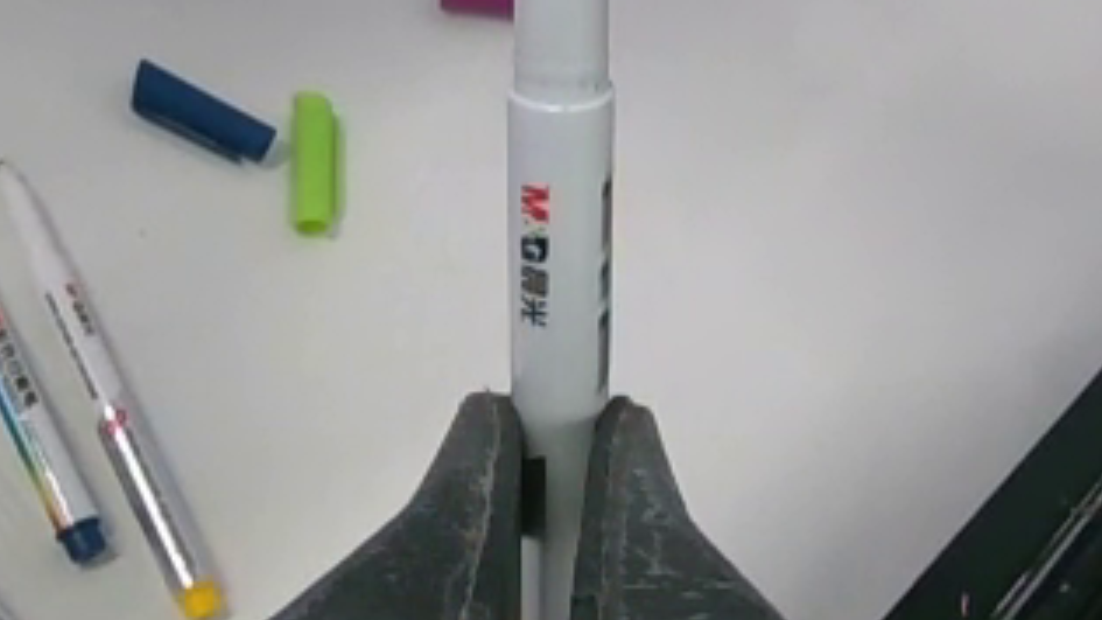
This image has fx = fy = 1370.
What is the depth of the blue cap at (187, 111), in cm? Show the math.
Actual size ≈ 4.0 cm
Edges: (135, 85), (270, 152)
Apparent size = √((270 − 135)² + (152 − 85)²) = 151 px
Distance = focal length × actual size ÷ apparent size = 1370 × 4.0 ÷ 151 = 36.3 cm
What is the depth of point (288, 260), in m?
0.381
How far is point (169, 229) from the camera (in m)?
0.369
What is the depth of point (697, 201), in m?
0.455
